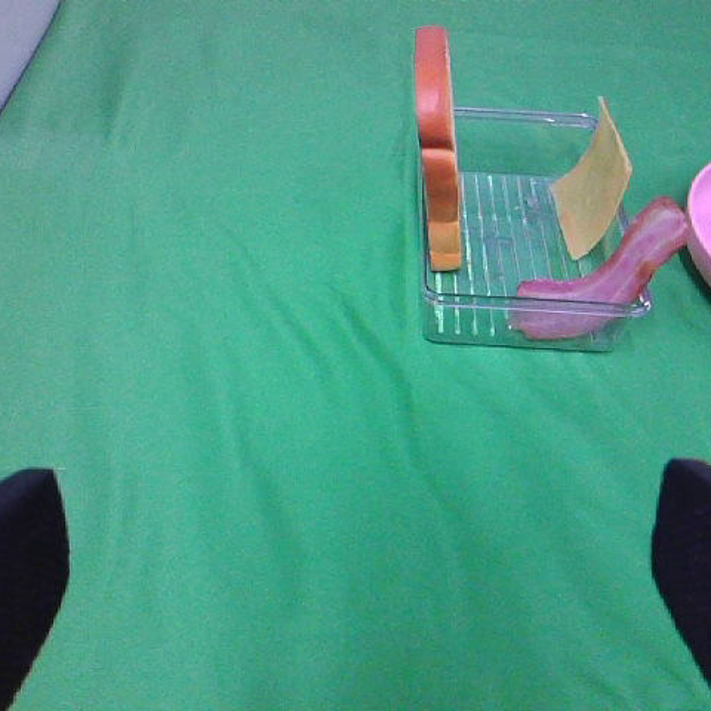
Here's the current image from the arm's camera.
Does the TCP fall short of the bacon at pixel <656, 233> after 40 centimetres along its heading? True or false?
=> False.
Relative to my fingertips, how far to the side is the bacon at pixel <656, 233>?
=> 178 millimetres right.
